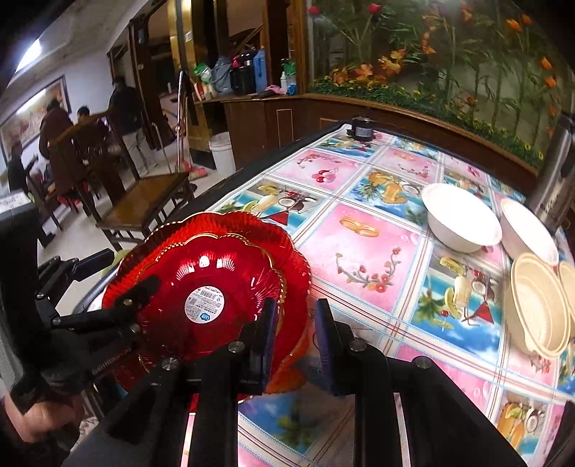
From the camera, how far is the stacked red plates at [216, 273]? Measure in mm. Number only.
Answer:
222
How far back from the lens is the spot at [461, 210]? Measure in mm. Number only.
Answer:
261
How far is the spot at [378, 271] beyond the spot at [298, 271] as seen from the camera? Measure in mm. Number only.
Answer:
45
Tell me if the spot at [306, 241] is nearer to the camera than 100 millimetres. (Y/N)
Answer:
N
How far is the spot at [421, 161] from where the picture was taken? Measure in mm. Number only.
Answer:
428
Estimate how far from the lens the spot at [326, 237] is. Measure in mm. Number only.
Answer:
266
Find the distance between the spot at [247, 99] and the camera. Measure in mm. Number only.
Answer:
1247
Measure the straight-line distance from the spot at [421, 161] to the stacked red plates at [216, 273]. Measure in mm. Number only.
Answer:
490
